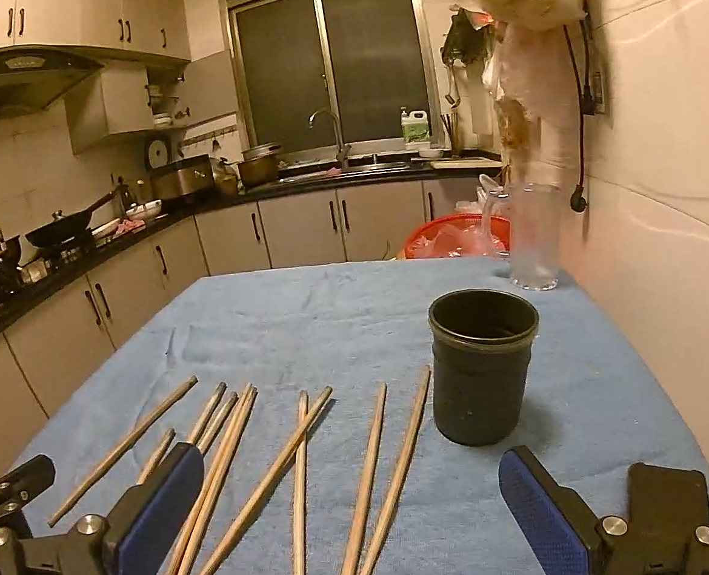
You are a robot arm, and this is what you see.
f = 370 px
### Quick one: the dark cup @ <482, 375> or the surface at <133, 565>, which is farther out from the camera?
dark cup @ <482, 375>

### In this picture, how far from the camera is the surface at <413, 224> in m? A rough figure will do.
1.6

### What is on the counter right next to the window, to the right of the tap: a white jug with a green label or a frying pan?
A white jug with a green label

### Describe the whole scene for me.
A table with a blue cloth stands in a kitchen, with several wooden sticks that look like chopsticks, a dark cup and a clear pitcher on it. Two gripper jaws with blue pads reach in from the bottom of the view. Behind the table are pale cabinets, a dark countertop with pots and a sink, and a window.

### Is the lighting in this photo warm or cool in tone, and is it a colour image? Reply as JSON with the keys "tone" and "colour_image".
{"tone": "warm", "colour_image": true}

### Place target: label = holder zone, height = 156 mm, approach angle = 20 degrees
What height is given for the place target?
156 mm

